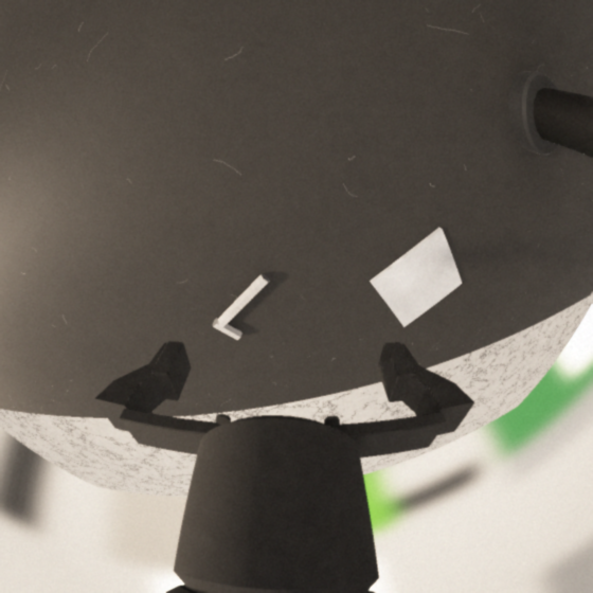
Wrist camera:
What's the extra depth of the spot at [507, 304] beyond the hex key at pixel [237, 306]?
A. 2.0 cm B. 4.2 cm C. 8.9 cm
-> C.
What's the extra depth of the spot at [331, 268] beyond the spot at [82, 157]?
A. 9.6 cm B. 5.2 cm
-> A.
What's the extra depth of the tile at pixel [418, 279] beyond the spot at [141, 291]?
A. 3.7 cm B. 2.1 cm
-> A.
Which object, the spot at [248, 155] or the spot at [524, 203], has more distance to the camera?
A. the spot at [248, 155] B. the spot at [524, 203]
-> B.
